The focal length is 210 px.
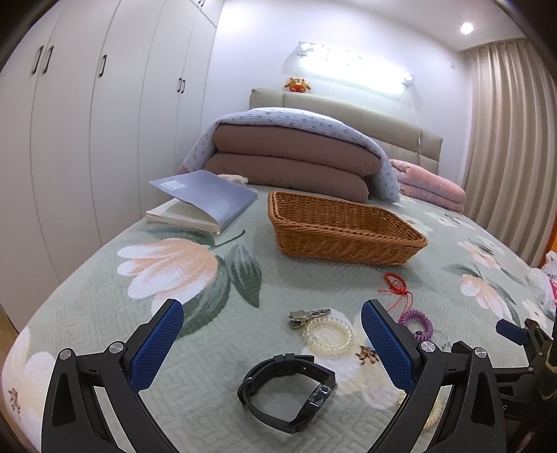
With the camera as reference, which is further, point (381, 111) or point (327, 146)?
point (381, 111)

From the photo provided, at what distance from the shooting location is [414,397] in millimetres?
40

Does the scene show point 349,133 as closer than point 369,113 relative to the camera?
Yes

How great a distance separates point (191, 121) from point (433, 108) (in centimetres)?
240.2

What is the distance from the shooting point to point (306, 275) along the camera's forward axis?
11.69 inches

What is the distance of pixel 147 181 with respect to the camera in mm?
1231

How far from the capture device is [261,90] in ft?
4.949

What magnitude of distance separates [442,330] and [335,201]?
33.5 cm

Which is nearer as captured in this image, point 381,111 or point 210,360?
point 210,360

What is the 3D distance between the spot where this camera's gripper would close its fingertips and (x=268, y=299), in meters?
0.120

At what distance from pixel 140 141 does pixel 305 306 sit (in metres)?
1.364

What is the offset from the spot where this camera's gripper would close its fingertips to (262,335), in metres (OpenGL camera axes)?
(-0.011, -0.060, -0.066)

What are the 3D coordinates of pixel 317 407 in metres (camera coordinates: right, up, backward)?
(0.027, -0.106, -0.102)

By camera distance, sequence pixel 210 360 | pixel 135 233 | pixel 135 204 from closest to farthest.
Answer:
pixel 210 360 → pixel 135 233 → pixel 135 204

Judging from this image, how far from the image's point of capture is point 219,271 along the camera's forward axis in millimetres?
279

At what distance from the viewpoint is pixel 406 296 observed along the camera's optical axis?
10.71 inches

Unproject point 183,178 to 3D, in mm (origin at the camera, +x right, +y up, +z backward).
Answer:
(-212, 139, -458)

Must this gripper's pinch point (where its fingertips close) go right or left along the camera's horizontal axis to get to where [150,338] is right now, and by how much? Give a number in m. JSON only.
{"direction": "left", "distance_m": 0.050}

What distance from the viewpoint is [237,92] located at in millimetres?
1674

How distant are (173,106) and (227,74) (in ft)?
2.398

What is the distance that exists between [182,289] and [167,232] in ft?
0.522

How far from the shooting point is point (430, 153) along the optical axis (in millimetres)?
1542

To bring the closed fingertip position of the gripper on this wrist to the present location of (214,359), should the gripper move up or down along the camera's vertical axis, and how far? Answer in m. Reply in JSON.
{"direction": "down", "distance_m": 0.071}

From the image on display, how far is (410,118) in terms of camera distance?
1.562m

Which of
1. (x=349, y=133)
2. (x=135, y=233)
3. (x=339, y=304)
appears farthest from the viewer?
(x=349, y=133)

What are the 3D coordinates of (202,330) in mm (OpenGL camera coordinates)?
(-70, -90, -189)

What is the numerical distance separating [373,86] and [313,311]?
85.64 inches
